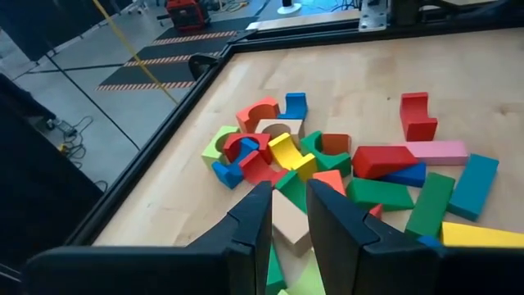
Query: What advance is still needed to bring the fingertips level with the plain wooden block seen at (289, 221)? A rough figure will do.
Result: 0.12 metres
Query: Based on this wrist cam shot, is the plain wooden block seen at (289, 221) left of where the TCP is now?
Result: No
